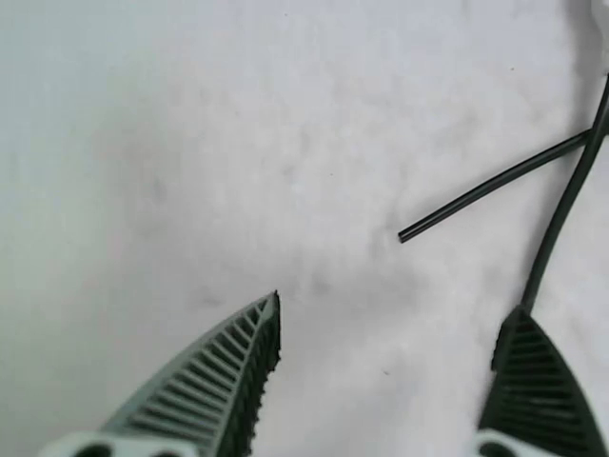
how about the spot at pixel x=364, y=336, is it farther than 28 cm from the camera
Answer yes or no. No.
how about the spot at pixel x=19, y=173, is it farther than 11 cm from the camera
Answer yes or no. Yes.
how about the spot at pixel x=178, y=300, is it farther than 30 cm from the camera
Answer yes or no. No.
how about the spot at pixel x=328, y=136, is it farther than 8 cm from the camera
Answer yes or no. Yes.
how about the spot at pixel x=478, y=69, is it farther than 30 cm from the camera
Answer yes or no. No.
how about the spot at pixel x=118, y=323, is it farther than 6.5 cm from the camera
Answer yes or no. Yes.
